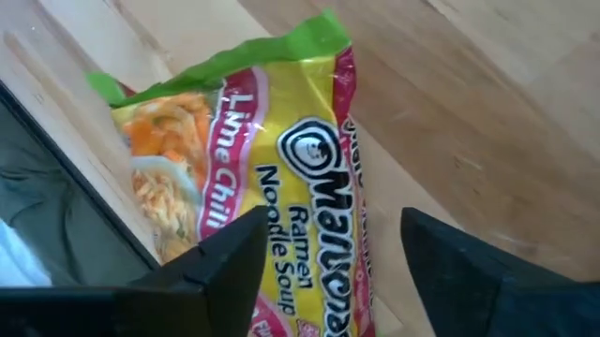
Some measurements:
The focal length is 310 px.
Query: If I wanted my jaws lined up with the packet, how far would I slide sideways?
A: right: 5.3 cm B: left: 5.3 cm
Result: B
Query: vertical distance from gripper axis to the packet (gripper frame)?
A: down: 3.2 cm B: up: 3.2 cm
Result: B
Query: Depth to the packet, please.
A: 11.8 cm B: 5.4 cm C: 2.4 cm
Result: A
